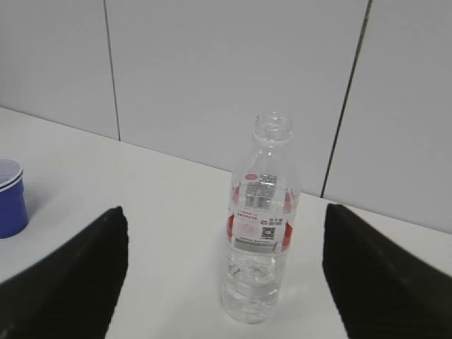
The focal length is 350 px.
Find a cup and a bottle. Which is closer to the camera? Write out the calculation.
Cup: pixel (13, 211), depth ≈ 41.8 cm
Bottle: pixel (265, 186), depth ≈ 26.3 cm
Comparison: 26.3 < 41.8
Closer: bottle
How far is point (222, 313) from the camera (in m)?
0.354
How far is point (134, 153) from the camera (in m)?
0.631
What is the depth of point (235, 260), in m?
0.309
